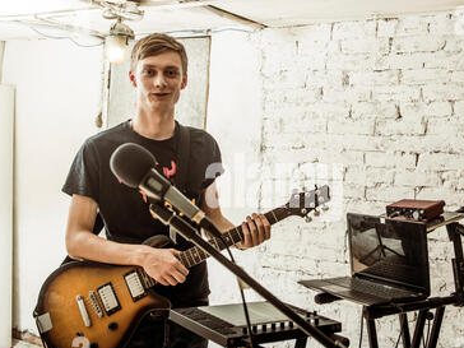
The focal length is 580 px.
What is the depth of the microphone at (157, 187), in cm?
117.8
